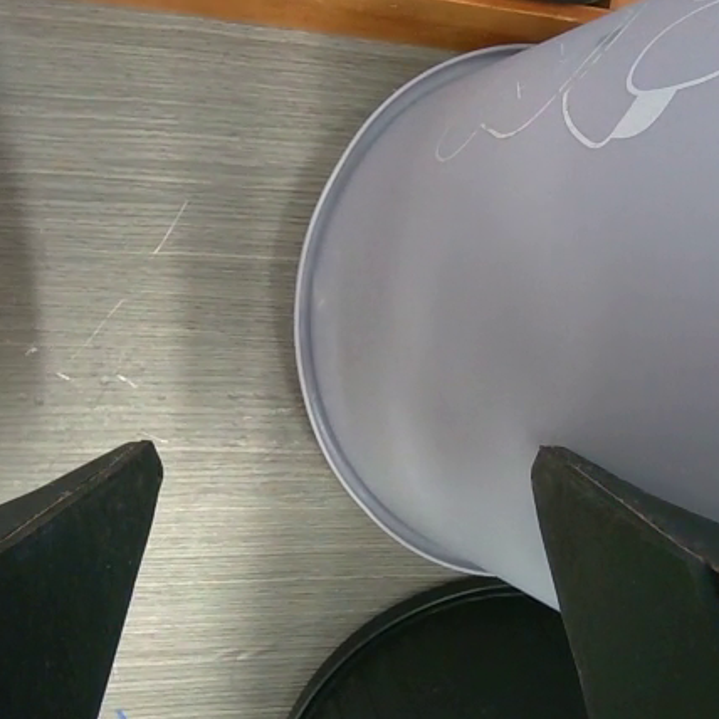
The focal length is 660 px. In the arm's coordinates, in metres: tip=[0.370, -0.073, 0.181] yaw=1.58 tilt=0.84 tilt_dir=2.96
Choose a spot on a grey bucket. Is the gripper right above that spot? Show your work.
Grey bucket: pixel (632, 272)
Spot straight below the gripper: (275, 398)
Gap right in the image ≈ 0.050 m
Gap up in the image ≈ 0.040 m
Image right, in the arm's axes = (cos(yaw), sin(yaw)) = (cos(1.58), sin(1.58)) = (-0.009, 1.000)
Image up, in the arm's axes = (-sin(yaw), cos(yaw)) = (-1.000, -0.009)
Move = gap right × image right + gap up × image up = 0.050 × (-0.009, 1.000) + 0.040 × (-1.000, -0.009) = (-0.040, 0.050) m
New position = tip + move = (0.370, -0.073) + (-0.040, 0.050) = (0.330, -0.023) m
Length of the move = √((-0.040)² + 0.050²) = 0.064 m
Lined up (within 0.02 m)? 0.064 ≥ 0.02, so no
